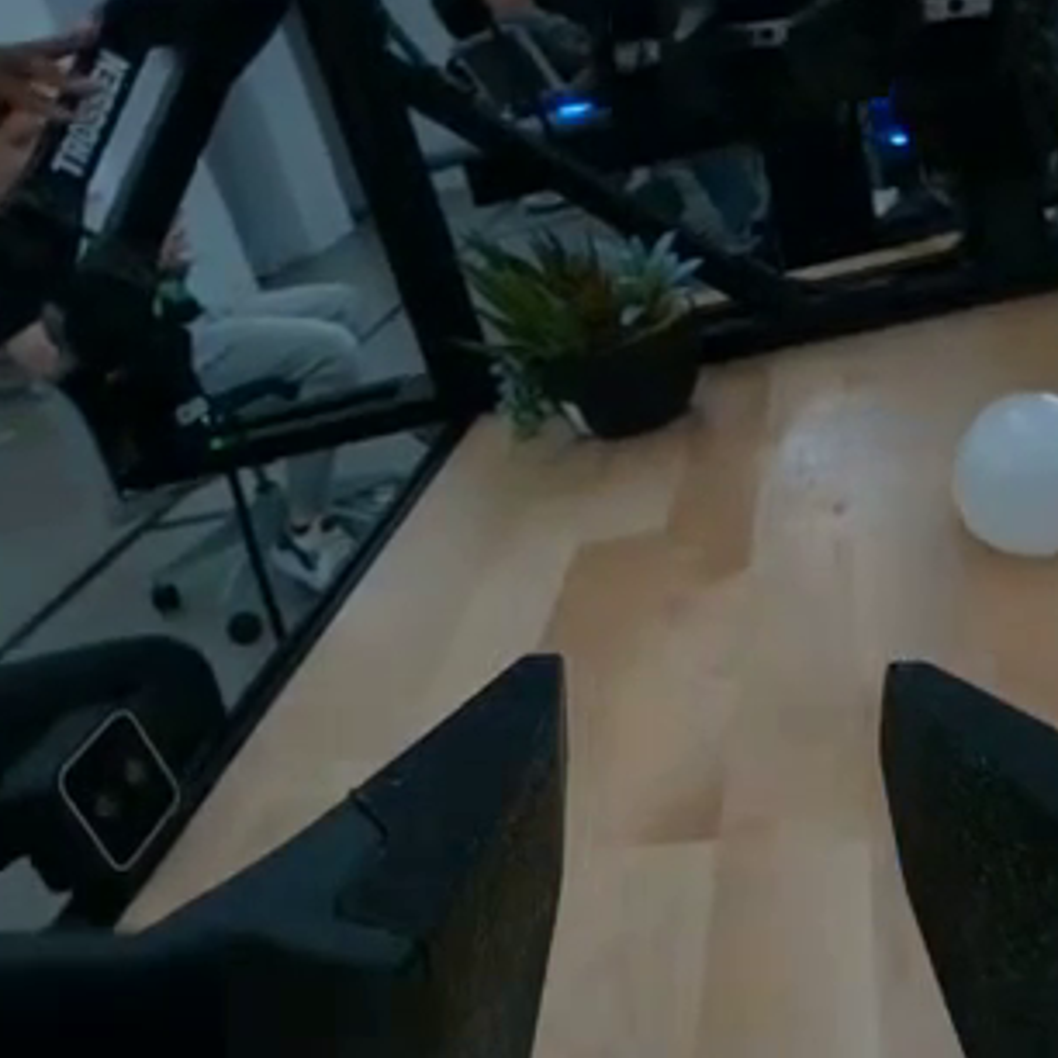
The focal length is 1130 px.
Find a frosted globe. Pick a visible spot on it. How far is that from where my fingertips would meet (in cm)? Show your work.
Where the fingertips would meet: pixel (729, 696), depth ≈ 10.9 cm
Frosted globe: pixel (1038, 482), depth ≈ 39.7 cm
Forward = object depth - fingertip depth = 39.7 - 10.9 = 28.8 cm
Right of the fingertips ≈ 13.7 cm
Down from the fingertips ≈ -2.6 cm
Total distance = √(forward² + right² + down²) = √(28.8² + 13.7² + (-2.6)²) = 32.0 cm
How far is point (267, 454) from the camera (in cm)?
81.2
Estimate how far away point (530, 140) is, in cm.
68.9
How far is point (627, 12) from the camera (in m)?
0.528
